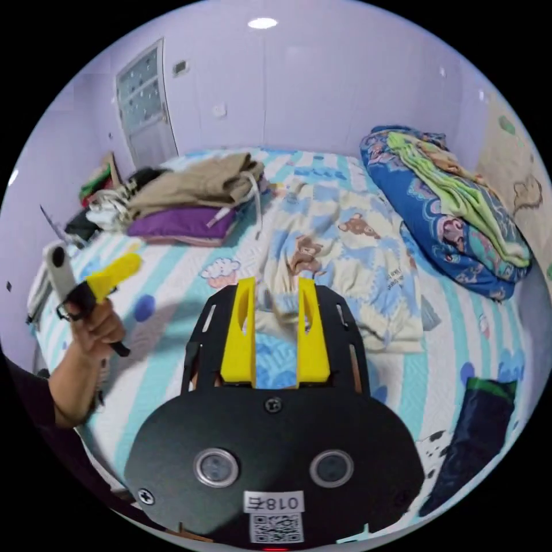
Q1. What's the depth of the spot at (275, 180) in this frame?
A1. 0.568 m

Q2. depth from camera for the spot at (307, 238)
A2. 0.244 m

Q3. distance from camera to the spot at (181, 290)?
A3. 0.291 m

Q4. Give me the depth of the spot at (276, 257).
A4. 0.227 m

